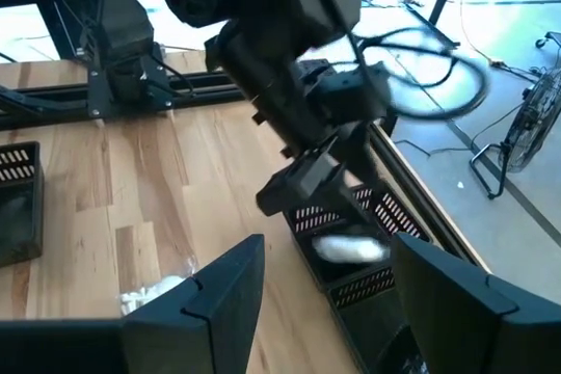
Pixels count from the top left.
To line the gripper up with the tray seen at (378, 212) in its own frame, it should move 9.7 centimetres right and 14.4 centimetres down.
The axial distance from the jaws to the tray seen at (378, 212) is 33.7 centimetres.
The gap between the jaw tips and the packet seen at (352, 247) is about 28.5 centimetres.
